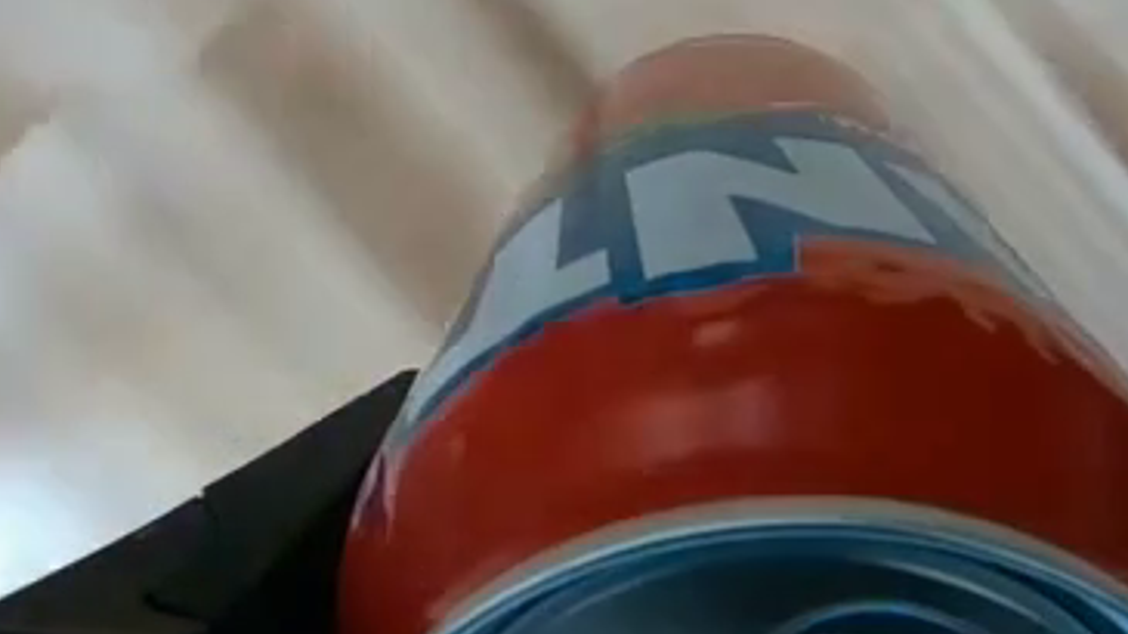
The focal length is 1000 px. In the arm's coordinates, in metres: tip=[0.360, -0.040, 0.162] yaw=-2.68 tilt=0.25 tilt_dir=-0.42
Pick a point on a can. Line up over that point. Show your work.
Can: at (783, 533)
Going straight down, the gripper lands at: (741, 418)
Error right in the picture ≈ 0.006 m
Error up in the picture ≈ 0.013 m, after correcting for the viewing angle (in raw pixels, the point is below the landing spot)
Picture right, in the arm's axes = (cos(yaw), sin(yaw)) = (cos(-2.68), sin(-2.68)) = (-0.895, -0.445)
Picture up, in the arm's axes = (-sin(yaw), cos(yaw)) = (0.445, -0.895)
Move = error right × picture right + error up × picture up = 0.006 × (-0.895, -0.445) + 0.013 × (0.445, -0.895) = (0.000, -0.014) m
Goal = tip + move = (0.360, -0.040) + (0.000, -0.014) = (0.360, -0.054) m
Length of the move = √(0.000² + (-0.014)²) = 0.014 m
Lined up already (within 0.02 m)? 0.014 < 0.02, so yes
